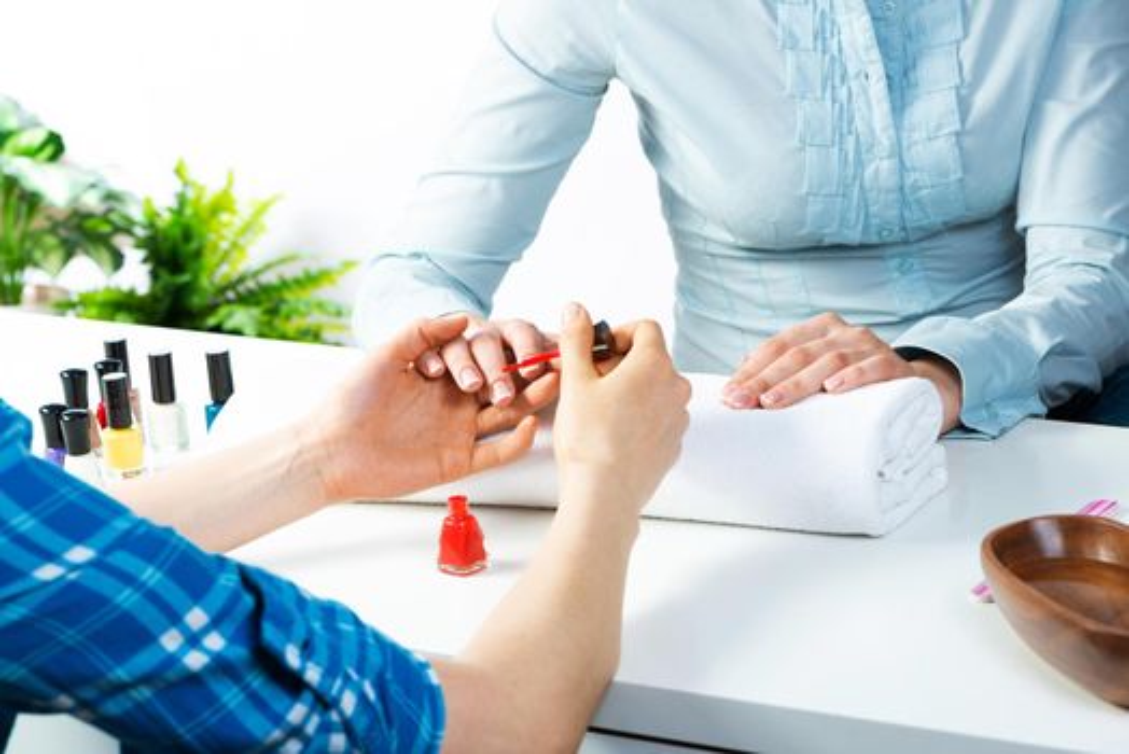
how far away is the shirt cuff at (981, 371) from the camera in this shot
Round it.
The camera is 167 cm from the shirt cuff at (981, 371).
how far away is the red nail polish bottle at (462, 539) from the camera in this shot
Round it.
The camera is 146 cm from the red nail polish bottle at (462, 539).
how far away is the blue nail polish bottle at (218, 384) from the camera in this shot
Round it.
The camera is 169 cm from the blue nail polish bottle at (218, 384).
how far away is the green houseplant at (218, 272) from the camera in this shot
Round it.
The camera is 352 cm from the green houseplant at (218, 272).
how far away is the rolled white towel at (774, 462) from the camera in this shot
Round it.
The camera is 151 cm from the rolled white towel at (774, 462).
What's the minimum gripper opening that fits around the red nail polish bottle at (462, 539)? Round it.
About 3 cm.
